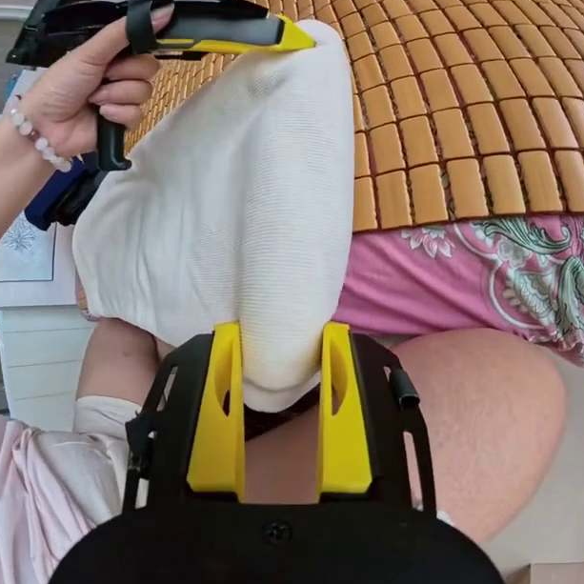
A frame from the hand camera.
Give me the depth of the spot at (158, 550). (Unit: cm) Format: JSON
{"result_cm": 3.2}
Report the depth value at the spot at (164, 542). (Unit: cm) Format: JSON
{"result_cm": 3.4}
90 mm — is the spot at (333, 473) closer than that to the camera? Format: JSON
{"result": true}
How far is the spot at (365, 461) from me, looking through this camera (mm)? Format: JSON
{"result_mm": 59}
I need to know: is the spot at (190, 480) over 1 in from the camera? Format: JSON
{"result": true}
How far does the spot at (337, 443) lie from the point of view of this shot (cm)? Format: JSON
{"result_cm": 6.4}
